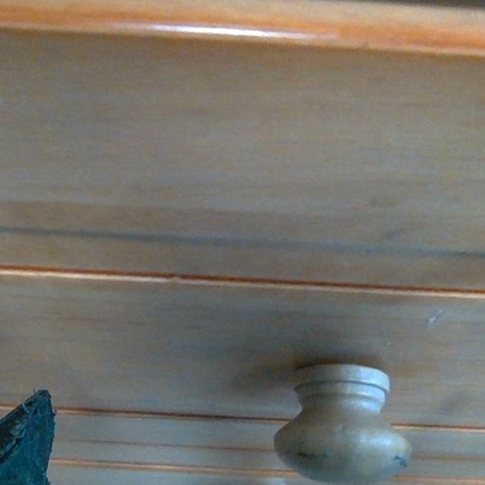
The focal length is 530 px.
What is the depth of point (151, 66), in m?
0.049
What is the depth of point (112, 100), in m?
0.052
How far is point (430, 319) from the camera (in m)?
0.086
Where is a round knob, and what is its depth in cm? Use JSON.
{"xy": [340, 424], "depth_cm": 9.1}
